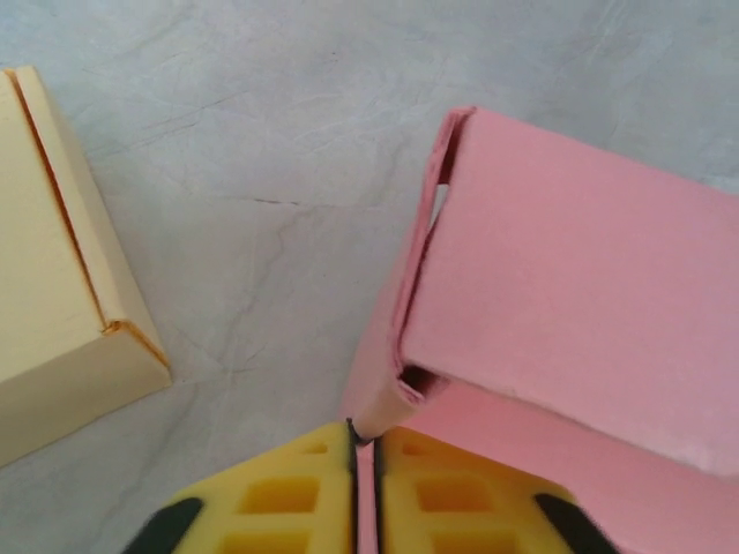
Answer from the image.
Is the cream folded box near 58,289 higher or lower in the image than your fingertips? higher
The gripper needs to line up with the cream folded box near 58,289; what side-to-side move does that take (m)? left: 0.078 metres
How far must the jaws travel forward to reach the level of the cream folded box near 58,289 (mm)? 34 millimetres
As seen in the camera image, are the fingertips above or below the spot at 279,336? below
